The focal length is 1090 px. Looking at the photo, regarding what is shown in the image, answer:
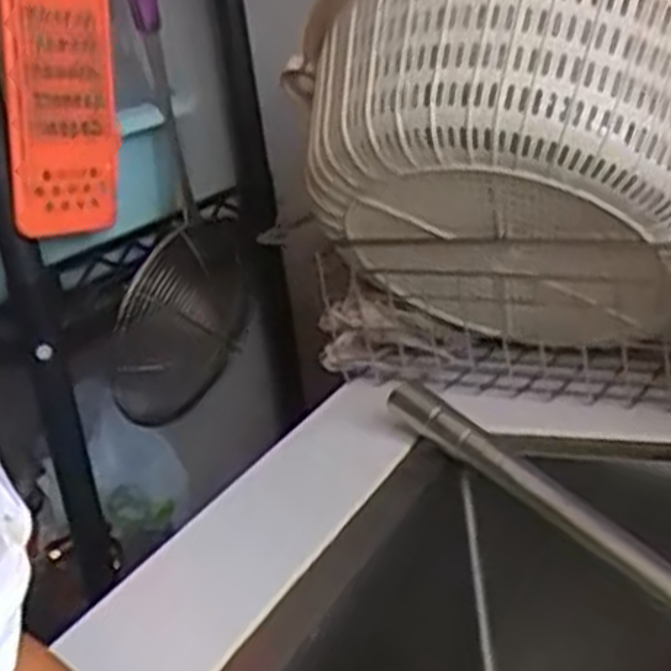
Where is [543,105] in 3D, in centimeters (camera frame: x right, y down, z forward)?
(10.6, -11.7, 55.9)

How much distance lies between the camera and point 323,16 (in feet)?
2.198

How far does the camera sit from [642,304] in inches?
24.56

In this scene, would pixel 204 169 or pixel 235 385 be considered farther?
pixel 235 385

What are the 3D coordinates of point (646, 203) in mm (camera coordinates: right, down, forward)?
(162, -69, 567)

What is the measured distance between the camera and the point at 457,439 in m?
0.608

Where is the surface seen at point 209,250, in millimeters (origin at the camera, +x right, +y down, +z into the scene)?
(-96, -65, 838)

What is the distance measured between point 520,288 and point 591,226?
8.1cm

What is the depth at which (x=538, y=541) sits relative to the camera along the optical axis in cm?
66.5

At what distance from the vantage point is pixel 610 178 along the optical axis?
0.563 meters

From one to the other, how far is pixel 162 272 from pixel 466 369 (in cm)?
24.4

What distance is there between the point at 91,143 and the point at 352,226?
0.638 feet

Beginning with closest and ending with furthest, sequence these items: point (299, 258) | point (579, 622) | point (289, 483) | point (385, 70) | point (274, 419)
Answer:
point (385, 70) < point (579, 622) < point (289, 483) < point (299, 258) < point (274, 419)

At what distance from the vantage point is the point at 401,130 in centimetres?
58.4

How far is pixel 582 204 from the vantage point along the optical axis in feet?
1.913

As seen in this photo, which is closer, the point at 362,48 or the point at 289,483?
the point at 362,48

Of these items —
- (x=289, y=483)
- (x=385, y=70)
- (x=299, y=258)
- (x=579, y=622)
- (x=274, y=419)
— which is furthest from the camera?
(x=274, y=419)

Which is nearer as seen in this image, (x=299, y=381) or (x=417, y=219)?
(x=417, y=219)

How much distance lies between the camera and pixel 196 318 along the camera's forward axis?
85.0cm

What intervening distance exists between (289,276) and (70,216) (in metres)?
0.312

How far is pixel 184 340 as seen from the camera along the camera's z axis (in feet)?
2.804

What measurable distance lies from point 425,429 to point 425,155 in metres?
0.155

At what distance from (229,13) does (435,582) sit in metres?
0.546
